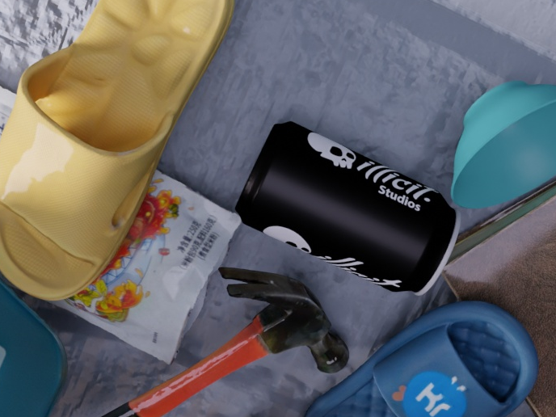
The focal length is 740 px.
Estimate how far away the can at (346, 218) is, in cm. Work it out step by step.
Edge pixels: (252, 165), (449, 258)
Actual size ≈ 15.5 cm
Size in the image = √((449 − 252)² + (258 − 165)²) = 218 px
Depth = focal length × actual size ÷ size in the image = 740 × 15.5 ÷ 218 = 52.6 cm
